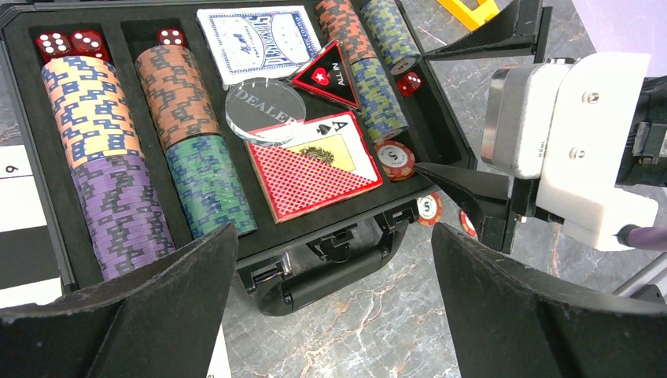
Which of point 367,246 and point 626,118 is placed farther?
point 367,246

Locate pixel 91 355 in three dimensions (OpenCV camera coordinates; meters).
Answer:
(-0.045, 0.030, 0.061)

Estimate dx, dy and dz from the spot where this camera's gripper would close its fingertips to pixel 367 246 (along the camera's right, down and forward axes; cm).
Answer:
(2.9, 3.5, 17.5)

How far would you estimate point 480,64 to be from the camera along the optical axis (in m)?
0.465

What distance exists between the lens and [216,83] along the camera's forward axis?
0.250 m

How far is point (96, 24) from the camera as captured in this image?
0.230 m

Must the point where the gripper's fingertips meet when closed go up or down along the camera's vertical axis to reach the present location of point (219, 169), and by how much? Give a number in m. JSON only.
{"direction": "up", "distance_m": 0.032}

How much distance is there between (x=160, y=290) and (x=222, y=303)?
4.9 centimetres

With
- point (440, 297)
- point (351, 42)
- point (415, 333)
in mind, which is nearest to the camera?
point (351, 42)

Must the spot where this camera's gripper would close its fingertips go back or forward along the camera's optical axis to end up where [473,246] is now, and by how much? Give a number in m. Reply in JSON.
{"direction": "back", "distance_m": 0.037}

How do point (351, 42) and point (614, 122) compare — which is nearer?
point (614, 122)

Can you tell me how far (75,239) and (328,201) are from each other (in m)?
0.154

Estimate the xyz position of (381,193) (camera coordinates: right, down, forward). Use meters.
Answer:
(0.034, 0.003, 0.276)

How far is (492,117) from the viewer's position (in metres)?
0.137

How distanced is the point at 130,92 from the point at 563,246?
49.7 cm

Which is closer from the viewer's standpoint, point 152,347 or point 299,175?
point 152,347

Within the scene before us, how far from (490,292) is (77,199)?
222mm

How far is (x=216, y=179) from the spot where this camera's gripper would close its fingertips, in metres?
0.103

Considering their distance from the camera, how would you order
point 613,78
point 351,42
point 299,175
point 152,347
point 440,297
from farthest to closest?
point 440,297 → point 351,42 → point 299,175 → point 613,78 → point 152,347

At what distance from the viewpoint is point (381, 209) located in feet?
0.894

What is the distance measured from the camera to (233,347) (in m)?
0.258

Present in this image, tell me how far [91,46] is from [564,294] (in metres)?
0.294

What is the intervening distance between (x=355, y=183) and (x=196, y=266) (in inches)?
6.60

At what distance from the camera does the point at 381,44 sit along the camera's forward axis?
1.048 ft

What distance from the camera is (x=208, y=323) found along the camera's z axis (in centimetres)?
11.5

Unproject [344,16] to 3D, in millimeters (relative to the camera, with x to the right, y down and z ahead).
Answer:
(5, -151, 296)

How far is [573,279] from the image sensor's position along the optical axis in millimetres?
426
